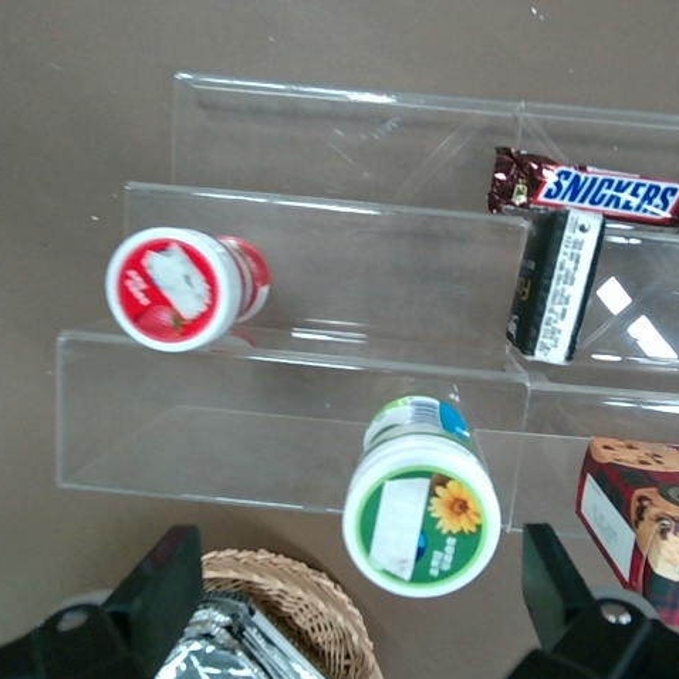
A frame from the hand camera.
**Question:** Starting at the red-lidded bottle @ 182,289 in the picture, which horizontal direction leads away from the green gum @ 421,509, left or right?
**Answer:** left

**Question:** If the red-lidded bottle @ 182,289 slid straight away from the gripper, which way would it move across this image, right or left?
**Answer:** left

